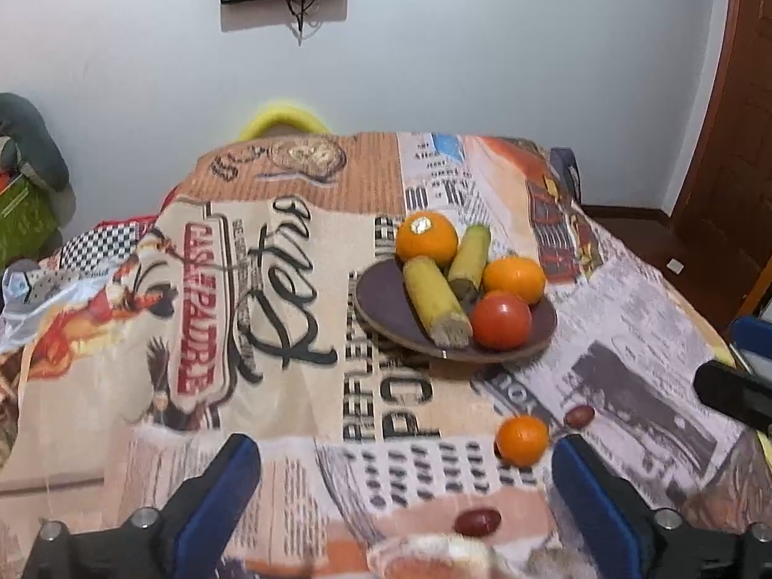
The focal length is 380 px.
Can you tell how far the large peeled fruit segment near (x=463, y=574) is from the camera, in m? 0.182 meters.
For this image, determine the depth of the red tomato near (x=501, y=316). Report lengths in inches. 11.6 inches.
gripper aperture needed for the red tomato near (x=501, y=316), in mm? 49 millimeters.
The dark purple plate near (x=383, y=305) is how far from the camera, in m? 0.352 meters.
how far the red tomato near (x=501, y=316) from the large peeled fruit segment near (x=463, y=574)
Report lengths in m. 0.191 meters.
